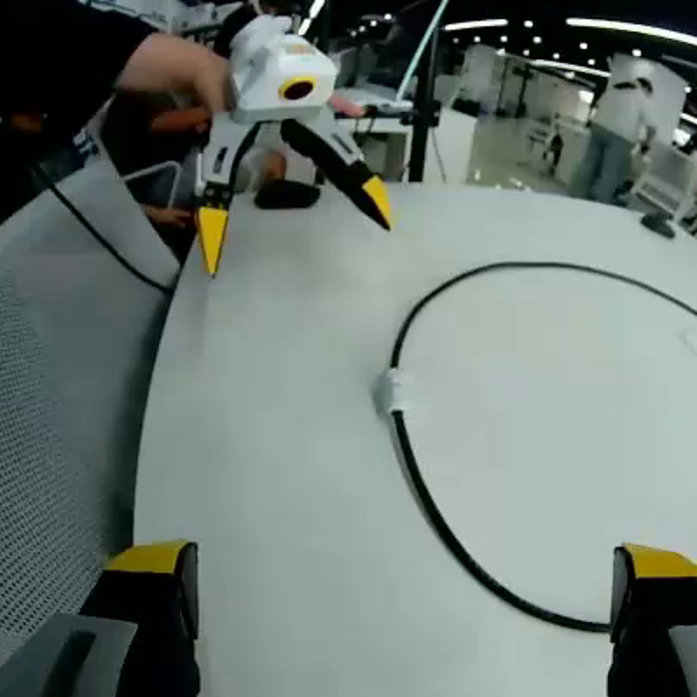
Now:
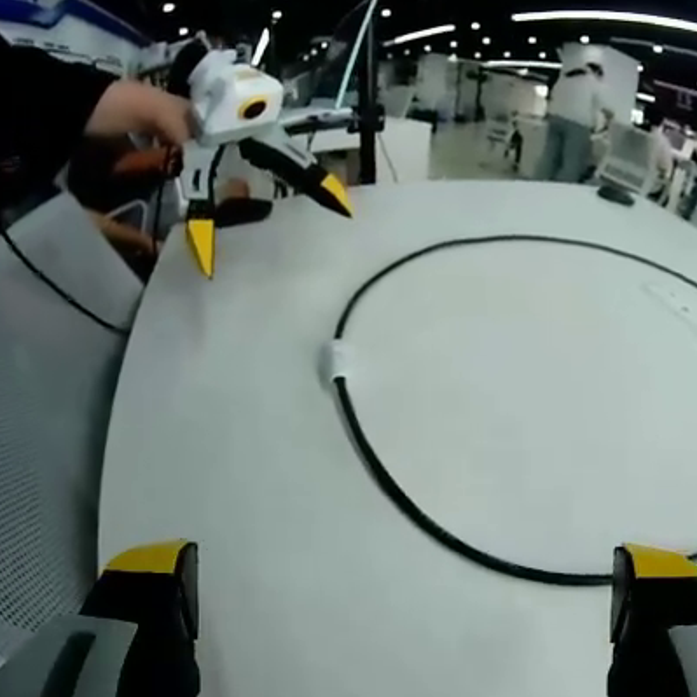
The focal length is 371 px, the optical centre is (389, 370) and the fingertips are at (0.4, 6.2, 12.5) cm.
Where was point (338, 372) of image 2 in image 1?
[396, 405]
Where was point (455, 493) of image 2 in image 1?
[495, 534]
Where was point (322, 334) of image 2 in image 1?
[376, 354]
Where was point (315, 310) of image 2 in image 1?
[367, 326]
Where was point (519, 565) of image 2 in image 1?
[536, 605]
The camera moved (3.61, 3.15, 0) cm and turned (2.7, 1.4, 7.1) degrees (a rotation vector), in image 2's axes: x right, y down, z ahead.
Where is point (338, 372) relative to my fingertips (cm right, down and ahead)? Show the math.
Same point in image 1: (396, 405)
Lens distortion: small
With the camera's turn undone = (396, 405) rotated by (-2.7, -1.4, -7.1) degrees = (392, 422)
Shift in x = 392 - 338 = 54 px
Pixels from centre = 392 - 389 = 3 px
Depth = (focal length * move right - pixels from centre * move ahead) / shift = (371 * 3.61 - 3 * 0) / 54 = (1339.31 - 0) / 54 = 1339.31 / 54 = 24.8 cm
Right of the camera = (x - centre x) * depth / focal length = (338 - 389) * 24.8 / 371 = -3.4 cm
Down from the camera = (y - centre y) * depth / focal length = (372 - 370) * 24.8 / 371 = 0.1 cm
Offset = (right, down, depth) - fingertips = (-3.4, 0.1, 24.8) - (0.4, 6.2, 12.5) = (-3.8, -6.1, 12.3) cm
Would closing now pinch that exact spot? no
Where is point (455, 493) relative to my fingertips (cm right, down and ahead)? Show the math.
Same point in image 1: (495, 534)
Lens distortion: too large to triangulate
Depth: about 19.2 cm
Right of the camera: about 3.6 cm
Down from the camera: about 6.7 cm
Offset = (right, down, depth) - fingertips = (3.6, 6.7, 19.2) - (0.4, 6.2, 12.5) = (3.2, 0.5, 6.7) cm
Would closing now pinch that exact spot? no
